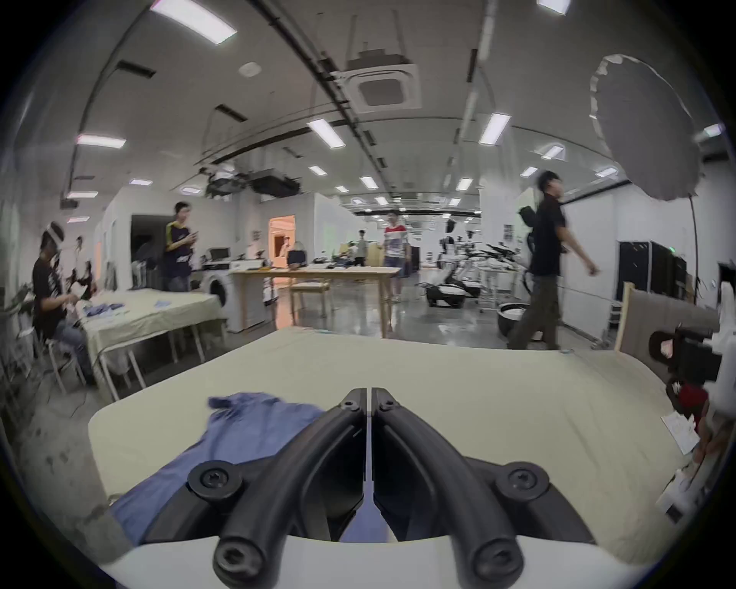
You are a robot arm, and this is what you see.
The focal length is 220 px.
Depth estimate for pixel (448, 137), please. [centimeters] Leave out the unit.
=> 531.0
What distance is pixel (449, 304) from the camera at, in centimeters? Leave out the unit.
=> 368.1
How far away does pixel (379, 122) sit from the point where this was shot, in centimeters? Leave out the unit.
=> 507.1
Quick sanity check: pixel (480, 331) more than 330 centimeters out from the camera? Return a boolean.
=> False
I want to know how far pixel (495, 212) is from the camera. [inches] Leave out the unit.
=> 196.2
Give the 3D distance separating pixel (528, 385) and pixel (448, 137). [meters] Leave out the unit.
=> 7.279
